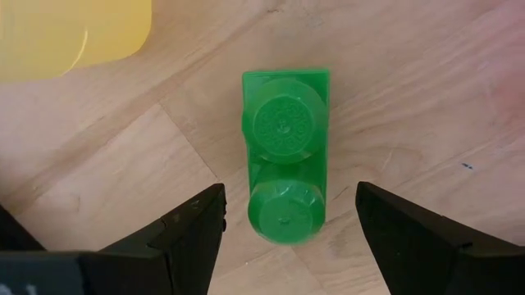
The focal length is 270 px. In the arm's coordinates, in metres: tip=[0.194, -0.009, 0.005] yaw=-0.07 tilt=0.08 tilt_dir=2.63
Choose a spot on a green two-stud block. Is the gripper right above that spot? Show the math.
Green two-stud block: at (285, 156)
Spot straight below the gripper: (289, 196)
Error right in the image ≈ -0.003 m
Error up in the image ≈ 0.025 m
Image right, in the arm's axes = (cos(yaw), sin(yaw)) = (cos(-0.07), sin(-0.07)) = (0.998, -0.070)
Image up, in the arm's axes = (-sin(yaw), cos(yaw)) = (0.070, 0.998)
Move = error right × image right + error up × image up = -0.003 × (0.998, -0.070) + 0.025 × (0.070, 0.998) = (-0.001, 0.025) m
New position = tip + move = (0.194, -0.009) + (-0.001, 0.025) = (0.193, 0.016) m
Distance to move = √((-0.001)² + 0.025²) = 0.025 m
Lined up (within 0.02 m)? 0.025 ≥ 0.02, so no
